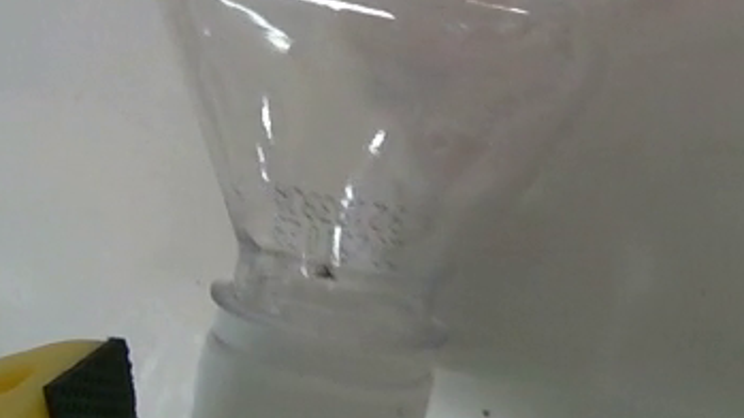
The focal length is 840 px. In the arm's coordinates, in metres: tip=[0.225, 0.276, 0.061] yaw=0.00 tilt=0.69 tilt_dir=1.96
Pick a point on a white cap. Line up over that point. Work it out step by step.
White cap: pixel (297, 408)
Where the gripper would land: (533, 335)
Gap right in the image ≈ -0.020 m
Gap up in the image ≈ -0.005 m
Image right, in the arm's axes = (cos(yaw), sin(yaw)) = (cos(0.00), sin(0.00)) = (1.000, 0.000)
Image up, in the arm's axes = (-sin(yaw), cos(yaw)) = (0.000, 1.000)
Move = gap right × image right + gap up × image up = -0.020 × (1.000, 0.000) + (-0.005) × (0.000, 1.000) = (-0.020, -0.005) m
Goal = tip + move = (0.225, 0.276) + (-0.020, -0.005) = (0.205, 0.271) m
Distance to move = √((-0.020)² + (-0.005)²) = 0.021 m
Lined up before moving (within 0.02 m)? 0.021 ≥ 0.02, so no
